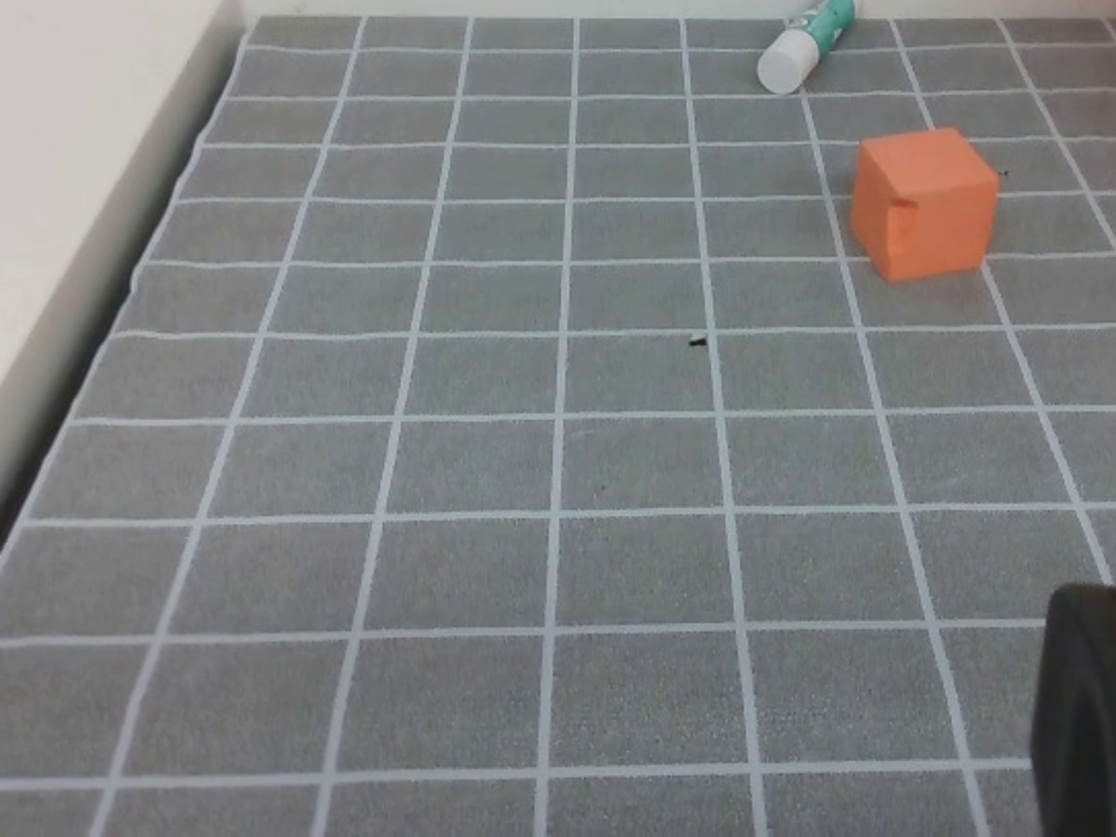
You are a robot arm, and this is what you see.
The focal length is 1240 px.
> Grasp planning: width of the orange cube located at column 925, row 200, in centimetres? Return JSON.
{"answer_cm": 4.9}
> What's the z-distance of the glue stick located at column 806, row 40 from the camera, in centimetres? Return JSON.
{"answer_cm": 52.9}
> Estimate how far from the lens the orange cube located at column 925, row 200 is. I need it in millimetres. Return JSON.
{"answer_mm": 410}
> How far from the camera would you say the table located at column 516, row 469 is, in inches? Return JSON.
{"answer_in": 14.2}
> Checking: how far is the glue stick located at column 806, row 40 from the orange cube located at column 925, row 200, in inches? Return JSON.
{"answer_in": 5.8}
